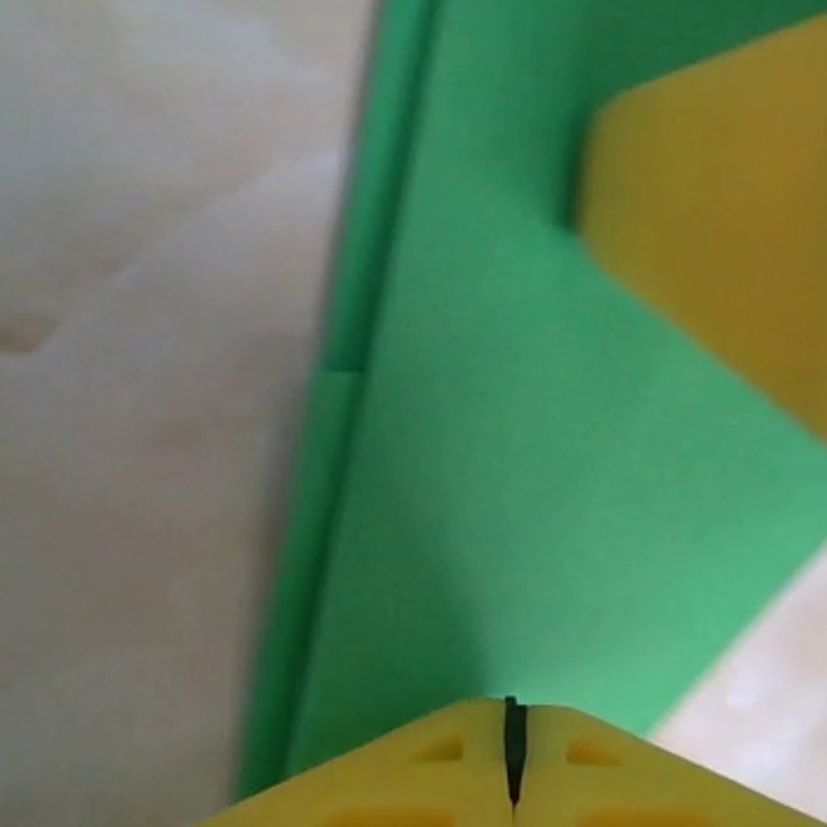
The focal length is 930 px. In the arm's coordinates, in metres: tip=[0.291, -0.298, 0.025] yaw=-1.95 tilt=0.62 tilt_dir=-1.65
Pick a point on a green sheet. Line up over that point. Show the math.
Green sheet: at (525, 456)
Spot straight below the gripper: (463, 705)
Offset right in the picture ≈ 0.007 m
Offset up in the picture ≈ 0.028 m
Picture right, in the arm's axes = (cos(yaw), sin(yaw)) = (cos(-1.95), sin(-1.95)) = (-0.370, -0.929)
Picture up, in the arm's axes = (-sin(yaw), cos(yaw)) = (0.929, -0.370)
Move = offset right × picture right + offset up × picture up = 0.007 × (-0.370, -0.929) + 0.028 × (0.929, -0.370) = (0.023, -0.017) m
Goal = tip + move = (0.291, -0.298) + (0.023, -0.017) = (0.314, -0.315) m
Distance to move = √(0.023² + (-0.017)²) = 0.029 m
Already lined up (within 0.02 m)? 0.029 ≥ 0.02, so no
